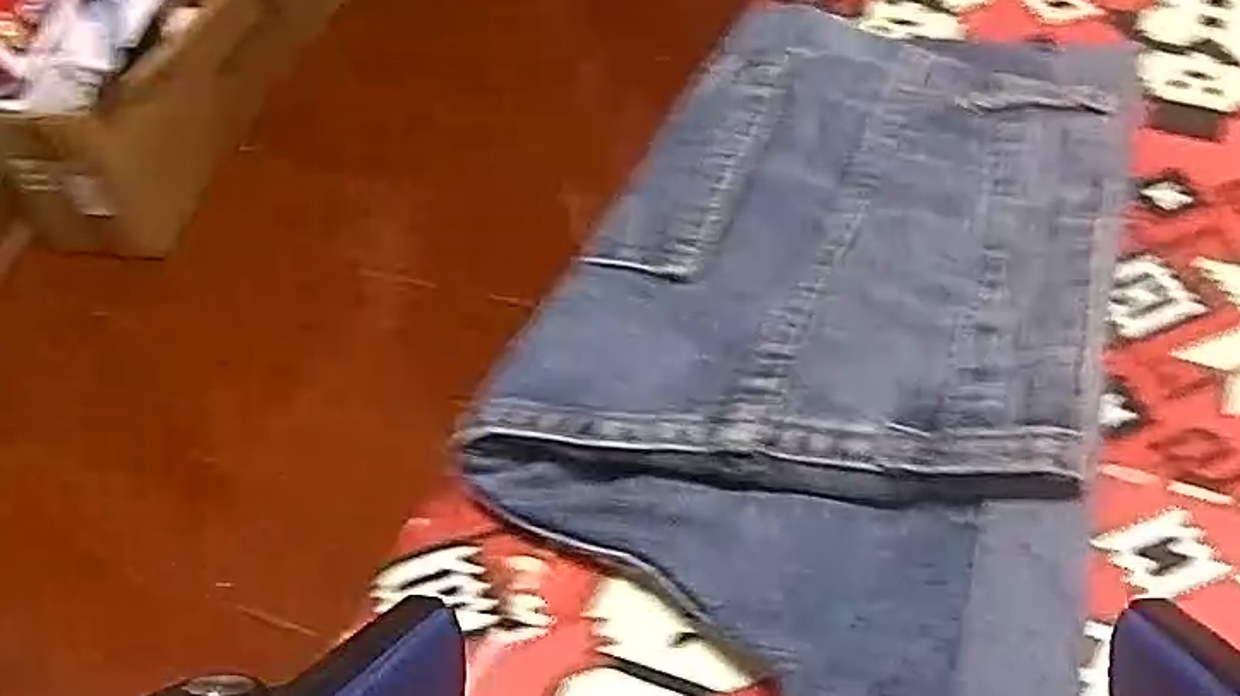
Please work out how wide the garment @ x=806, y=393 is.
19.0 cm.

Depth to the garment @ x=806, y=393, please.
38.6 cm.

